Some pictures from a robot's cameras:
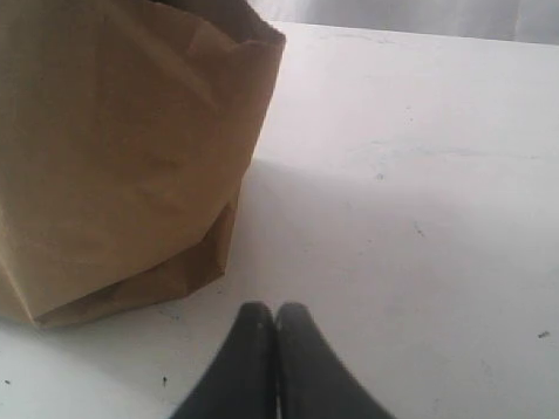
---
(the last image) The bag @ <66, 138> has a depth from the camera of 24.3 centimetres.
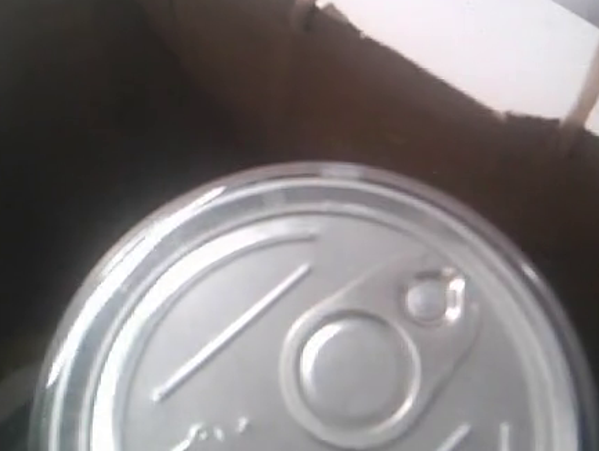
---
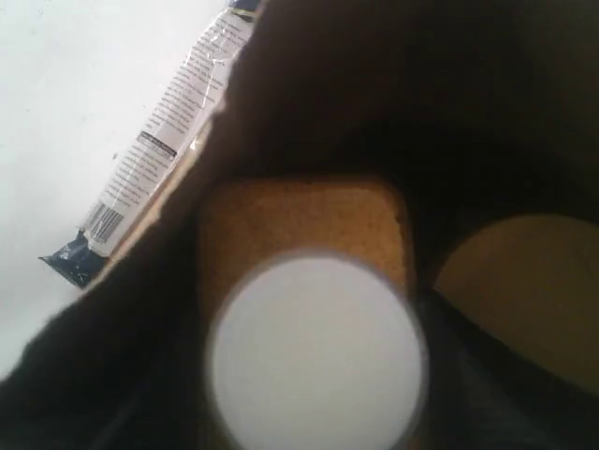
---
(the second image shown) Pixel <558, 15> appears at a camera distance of 56.3 centimetres.
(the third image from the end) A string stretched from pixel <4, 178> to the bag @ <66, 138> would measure 3.7 centimetres.
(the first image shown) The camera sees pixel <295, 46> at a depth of 68.0 centimetres.
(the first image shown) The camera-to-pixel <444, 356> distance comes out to 32.2 centimetres.
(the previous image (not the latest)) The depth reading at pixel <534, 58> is 53.4 centimetres.
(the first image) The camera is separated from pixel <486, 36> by 74.1 centimetres.
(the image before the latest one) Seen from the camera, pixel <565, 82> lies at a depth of 52.5 centimetres.
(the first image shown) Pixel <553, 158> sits 46.9 centimetres from the camera.
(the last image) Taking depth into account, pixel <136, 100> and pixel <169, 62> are 4.1 centimetres apart.
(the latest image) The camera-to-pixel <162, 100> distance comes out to 34.9 centimetres.
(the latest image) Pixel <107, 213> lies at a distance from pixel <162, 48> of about 14.0 centimetres.
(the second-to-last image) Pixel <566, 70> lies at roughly 53.2 centimetres from the camera.
